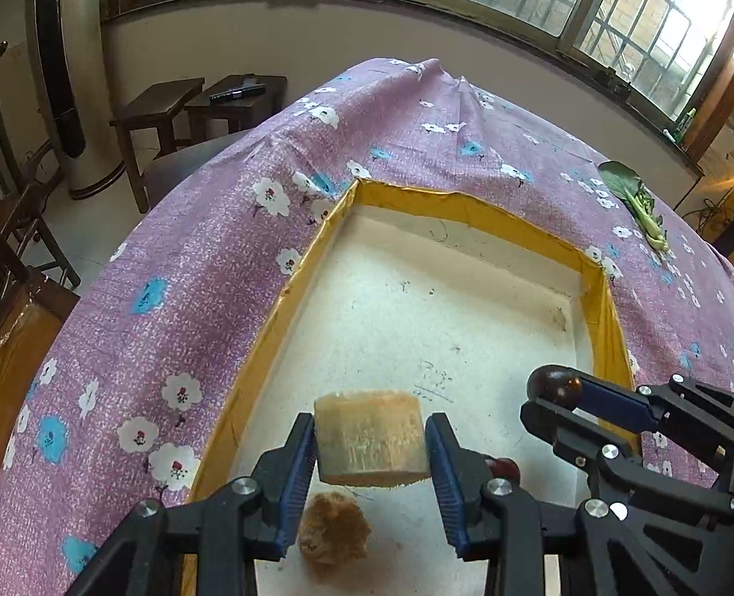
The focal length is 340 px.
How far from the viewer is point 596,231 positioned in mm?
311

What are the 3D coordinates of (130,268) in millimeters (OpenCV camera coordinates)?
(-145, -22, 169)

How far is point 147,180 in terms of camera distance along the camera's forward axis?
62.9 centimetres

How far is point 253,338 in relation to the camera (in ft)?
0.535

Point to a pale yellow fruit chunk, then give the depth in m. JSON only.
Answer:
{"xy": [370, 438], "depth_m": 0.094}

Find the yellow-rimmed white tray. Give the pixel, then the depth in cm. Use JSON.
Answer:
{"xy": [288, 308], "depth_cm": 14.8}

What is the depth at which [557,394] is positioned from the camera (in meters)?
0.128

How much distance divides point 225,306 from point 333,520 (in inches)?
4.32

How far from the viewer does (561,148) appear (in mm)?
438

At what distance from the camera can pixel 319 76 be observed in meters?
1.077

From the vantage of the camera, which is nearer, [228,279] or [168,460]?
[168,460]

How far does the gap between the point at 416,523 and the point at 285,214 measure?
0.591 ft

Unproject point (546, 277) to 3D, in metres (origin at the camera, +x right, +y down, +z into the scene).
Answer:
(0.131, -0.018, 0.221)

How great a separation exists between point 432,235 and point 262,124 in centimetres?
20.2

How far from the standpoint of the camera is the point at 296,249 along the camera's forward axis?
7.75 inches

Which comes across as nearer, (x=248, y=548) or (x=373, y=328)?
(x=248, y=548)

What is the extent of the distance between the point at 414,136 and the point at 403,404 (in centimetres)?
31.0

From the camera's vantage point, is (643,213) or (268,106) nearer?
(643,213)

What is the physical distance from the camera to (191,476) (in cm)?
12.1
